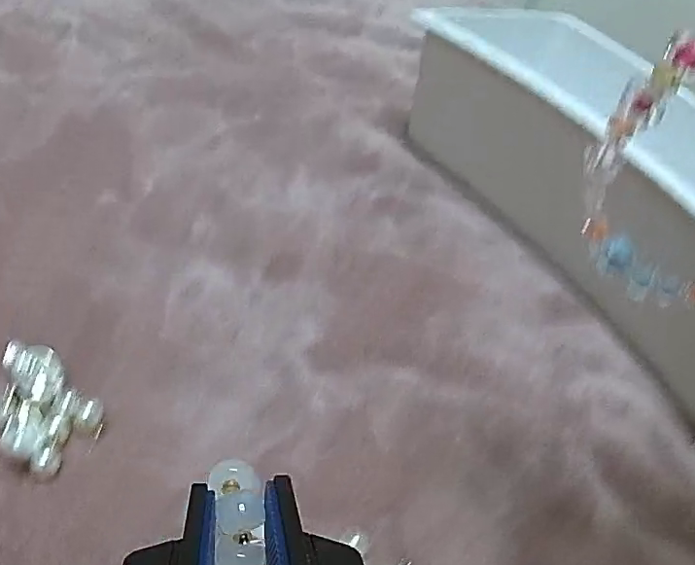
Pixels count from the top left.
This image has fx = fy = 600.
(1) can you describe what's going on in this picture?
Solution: a gripper with dark jaws is at the bottom edge, over a soft, pinkish fuzzy surface. a clump of shiny pearly beads lies off to the left, and a pale open box sits at the upper right. a string of colourful beads is in front of the box, looking a bit blurry.
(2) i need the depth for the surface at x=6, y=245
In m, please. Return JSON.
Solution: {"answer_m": 0.263}
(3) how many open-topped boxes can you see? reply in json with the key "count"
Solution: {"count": 1}
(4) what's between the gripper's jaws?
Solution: it's got some translucent whitish round beads between its jaws.
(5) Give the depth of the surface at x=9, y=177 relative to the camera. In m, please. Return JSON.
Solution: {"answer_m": 0.294}
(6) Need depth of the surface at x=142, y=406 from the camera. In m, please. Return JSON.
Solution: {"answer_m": 0.227}
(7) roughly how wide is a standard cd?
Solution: about 12 cm across
